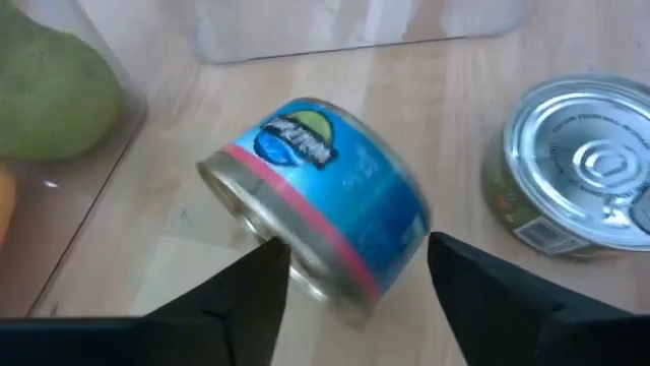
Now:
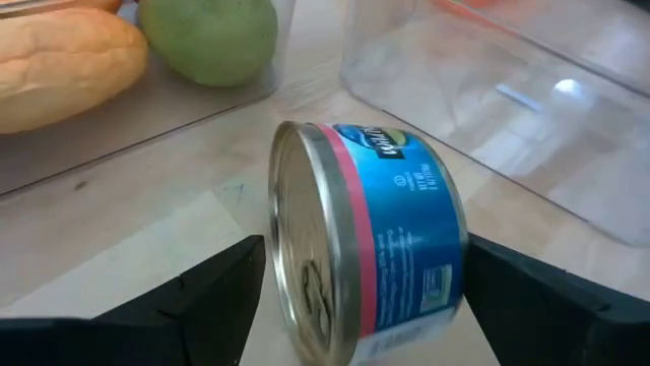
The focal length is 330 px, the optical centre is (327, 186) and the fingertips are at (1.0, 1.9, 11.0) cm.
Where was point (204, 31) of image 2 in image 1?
[30, 111]
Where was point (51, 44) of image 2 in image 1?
out of view
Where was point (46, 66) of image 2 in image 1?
out of view
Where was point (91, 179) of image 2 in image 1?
[60, 298]
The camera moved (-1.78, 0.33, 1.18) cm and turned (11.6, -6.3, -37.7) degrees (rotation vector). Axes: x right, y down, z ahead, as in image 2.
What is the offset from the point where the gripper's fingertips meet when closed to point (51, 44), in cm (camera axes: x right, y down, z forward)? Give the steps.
In image 1: out of view, so can't triangulate
Depth ≈ 13.5 cm
Right of the camera ≈ -11.5 cm
Down from the camera ≈ -5.9 cm
From the fingertips = (right, down, depth) - fingertips = (-11.5, -5.9, 13.5) - (1.0, 1.9, 11.0) = (-12.5, -7.8, 2.5) cm
If I closed now, would that point be between the fingertips? no
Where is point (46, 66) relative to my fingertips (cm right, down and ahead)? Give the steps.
In image 1: out of view, so can't triangulate
Depth ≈ 13.5 cm
Right of the camera ≈ -11.7 cm
Down from the camera ≈ -5.0 cm
From the fingertips = (right, down, depth) - fingertips = (-11.7, -5.0, 13.5) - (1.0, 1.9, 11.0) = (-12.7, -6.9, 2.5) cm
If I closed now, would that point be between the fingertips? no
